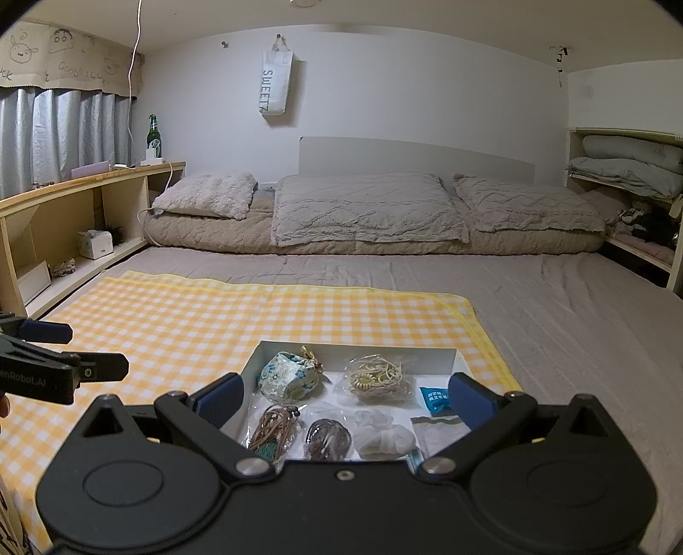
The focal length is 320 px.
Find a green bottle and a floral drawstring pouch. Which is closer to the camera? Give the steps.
Green bottle: at (153, 132), depth ≈ 113.8 cm
Floral drawstring pouch: at (289, 376), depth ≈ 42.2 cm
Compare the depths: 42.2 < 113.8
Closer to the camera: floral drawstring pouch
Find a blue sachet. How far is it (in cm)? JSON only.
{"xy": [436, 399], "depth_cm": 40.8}
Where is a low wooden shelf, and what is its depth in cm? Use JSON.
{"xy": [86, 214], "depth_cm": 89.5}
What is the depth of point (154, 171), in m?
1.023
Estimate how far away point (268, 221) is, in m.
1.092
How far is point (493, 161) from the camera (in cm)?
132.3
